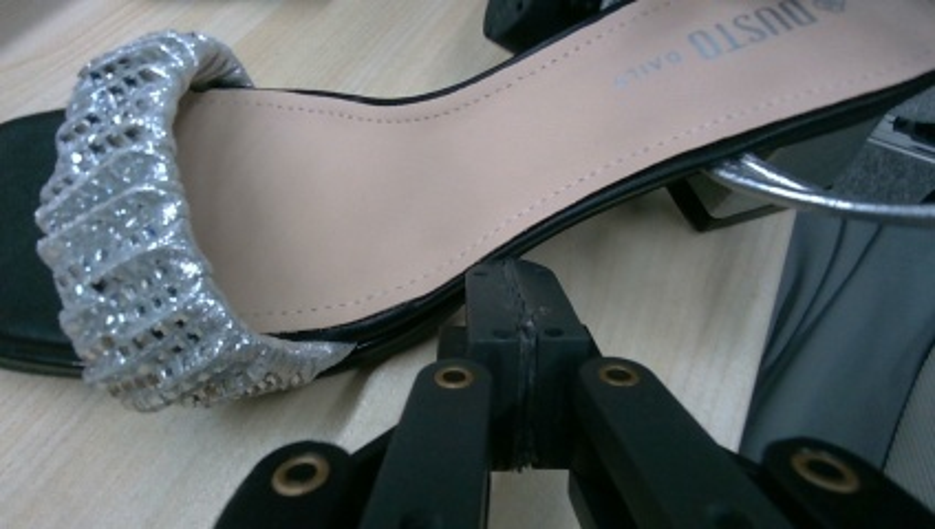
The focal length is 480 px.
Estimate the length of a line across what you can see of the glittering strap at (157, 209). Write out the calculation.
Real span ≈ 7.7 cm
Opposite edges: (99, 59), (230, 398)
Apparent span = √((230 − 99)² + (398 − 59)²) = 363 px
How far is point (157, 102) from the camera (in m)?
0.10
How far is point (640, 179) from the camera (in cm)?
11.0
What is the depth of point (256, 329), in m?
0.11
